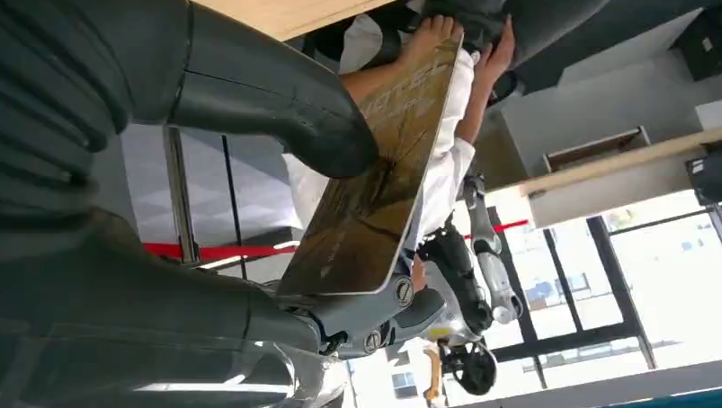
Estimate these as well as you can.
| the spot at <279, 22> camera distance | 0.56m. |
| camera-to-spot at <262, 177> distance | 3.50m. |
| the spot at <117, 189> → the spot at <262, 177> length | 2.36m. |
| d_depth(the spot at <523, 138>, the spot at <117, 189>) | 1.69m. |
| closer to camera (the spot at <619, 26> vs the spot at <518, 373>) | The spot at <619, 26>. |
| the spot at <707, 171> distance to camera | 2.32m. |
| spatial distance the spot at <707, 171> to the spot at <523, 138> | 1.08m. |
